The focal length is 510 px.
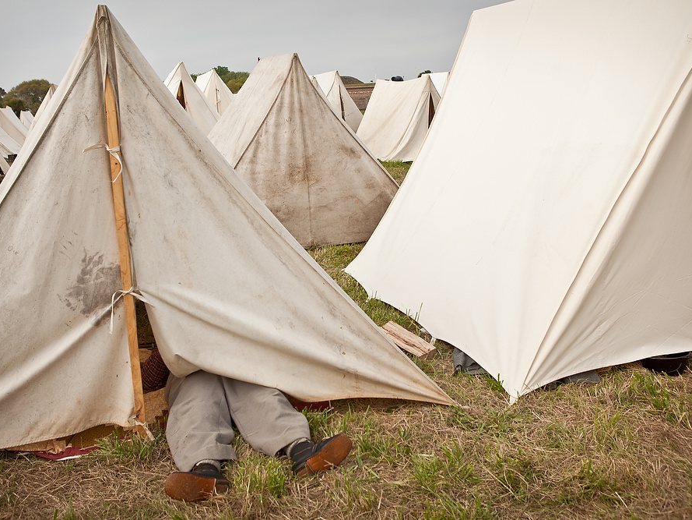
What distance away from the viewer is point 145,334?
3250 mm

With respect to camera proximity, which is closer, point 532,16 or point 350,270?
point 532,16

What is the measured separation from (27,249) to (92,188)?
1.16 feet

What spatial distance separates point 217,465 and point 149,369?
0.88 m

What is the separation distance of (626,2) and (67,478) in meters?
3.65

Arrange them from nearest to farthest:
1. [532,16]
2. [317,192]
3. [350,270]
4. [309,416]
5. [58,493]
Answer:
1. [58,493]
2. [309,416]
3. [532,16]
4. [350,270]
5. [317,192]

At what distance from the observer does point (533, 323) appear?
2692mm

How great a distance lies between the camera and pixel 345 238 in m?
5.39

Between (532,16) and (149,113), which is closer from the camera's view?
(149,113)

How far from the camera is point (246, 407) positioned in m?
2.31

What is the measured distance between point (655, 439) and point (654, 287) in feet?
2.72

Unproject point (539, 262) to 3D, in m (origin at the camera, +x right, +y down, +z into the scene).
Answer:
(1.07, 0.01, 2.82)

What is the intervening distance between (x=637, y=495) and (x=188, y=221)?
6.96 feet

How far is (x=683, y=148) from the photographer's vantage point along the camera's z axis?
8.44 feet

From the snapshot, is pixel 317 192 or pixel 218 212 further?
pixel 317 192

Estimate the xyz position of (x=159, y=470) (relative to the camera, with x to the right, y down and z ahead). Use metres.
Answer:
(-0.79, 0.89, 2.13)

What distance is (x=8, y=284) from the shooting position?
2036 mm

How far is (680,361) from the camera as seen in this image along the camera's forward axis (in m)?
2.75

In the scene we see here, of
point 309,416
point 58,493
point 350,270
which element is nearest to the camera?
point 58,493

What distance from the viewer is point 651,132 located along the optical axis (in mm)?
2526

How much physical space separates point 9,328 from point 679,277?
10.7 feet

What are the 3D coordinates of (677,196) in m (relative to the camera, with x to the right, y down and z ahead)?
(1.71, -0.33, 2.64)

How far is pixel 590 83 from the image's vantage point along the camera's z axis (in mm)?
2899
